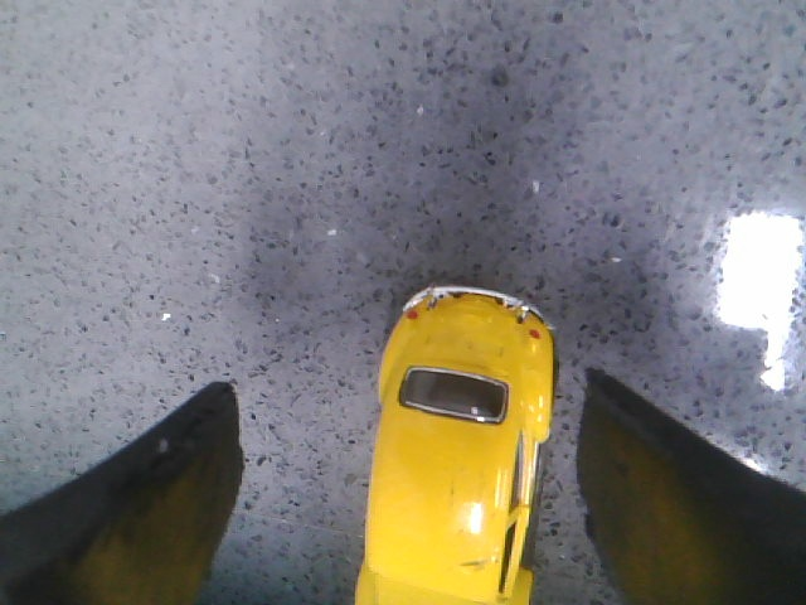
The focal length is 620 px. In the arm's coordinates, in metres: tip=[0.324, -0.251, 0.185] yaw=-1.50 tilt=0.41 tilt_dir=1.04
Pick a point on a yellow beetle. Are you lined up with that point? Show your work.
Yellow beetle: at (469, 372)
Going straight down, the gripper lands at: (430, 419)
Gap right in the image ≈ 0.007 m
Gap up in the image ≈ 0.010 m
Image right, in the arm's axes = (cos(yaw), sin(yaw)) = (cos(-1.50), sin(-1.50)) = (0.071, -0.997)
Image up, in the arm's axes = (-sin(yaw), cos(yaw)) = (0.997, 0.071)
Move = gap right × image right + gap up × image up = 0.007 × (0.071, -0.997) + 0.010 × (0.997, 0.071) = (0.010, -0.006) m
New position = tip + move = (0.324, -0.251) + (0.010, -0.006) = (0.334, -0.257) m
Distance to move = √(0.010² + (-0.006)²) = 0.012 m
Lined up (within 0.02 m)? 0.012 < 0.02, so yes
